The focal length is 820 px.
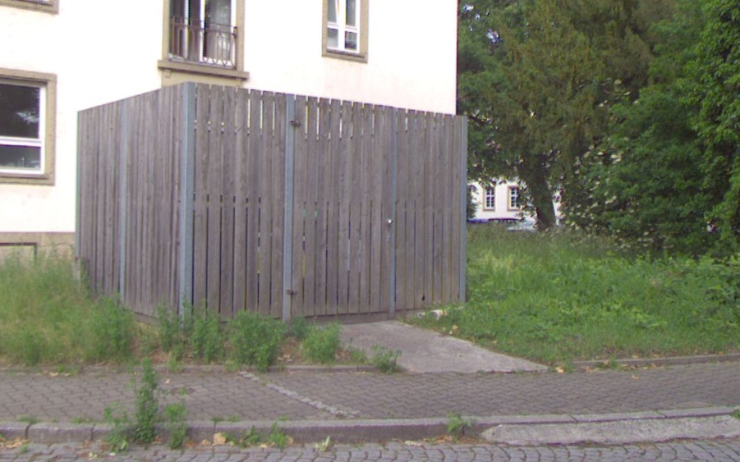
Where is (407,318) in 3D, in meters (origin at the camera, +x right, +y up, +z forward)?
(0.44, -1.01, 9.89)

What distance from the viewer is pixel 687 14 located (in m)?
18.1

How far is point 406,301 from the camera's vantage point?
10133 mm

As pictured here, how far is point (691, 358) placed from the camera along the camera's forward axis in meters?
8.56

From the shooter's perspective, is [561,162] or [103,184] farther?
[561,162]

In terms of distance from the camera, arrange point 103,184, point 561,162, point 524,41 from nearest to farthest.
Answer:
point 103,184 → point 561,162 → point 524,41

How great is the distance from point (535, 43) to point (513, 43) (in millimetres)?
646

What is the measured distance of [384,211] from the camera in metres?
9.86

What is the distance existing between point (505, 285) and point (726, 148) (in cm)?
651

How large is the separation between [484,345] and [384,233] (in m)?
1.91

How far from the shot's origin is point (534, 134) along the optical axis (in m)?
24.3

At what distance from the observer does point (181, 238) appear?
27.1 ft

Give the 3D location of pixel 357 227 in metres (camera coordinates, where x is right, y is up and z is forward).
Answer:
(-0.16, 0.04, 9.57)

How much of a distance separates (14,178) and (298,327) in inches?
402

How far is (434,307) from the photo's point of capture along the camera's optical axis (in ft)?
33.5

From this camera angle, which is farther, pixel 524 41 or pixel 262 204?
pixel 524 41

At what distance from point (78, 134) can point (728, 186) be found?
12.0 metres

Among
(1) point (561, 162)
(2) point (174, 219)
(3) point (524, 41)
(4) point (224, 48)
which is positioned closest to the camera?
(2) point (174, 219)

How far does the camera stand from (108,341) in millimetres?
7321

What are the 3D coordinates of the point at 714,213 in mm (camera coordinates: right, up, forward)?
(6155, 312, 15175)

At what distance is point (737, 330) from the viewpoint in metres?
9.27

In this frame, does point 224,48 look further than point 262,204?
Yes

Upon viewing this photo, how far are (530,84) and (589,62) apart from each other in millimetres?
1699
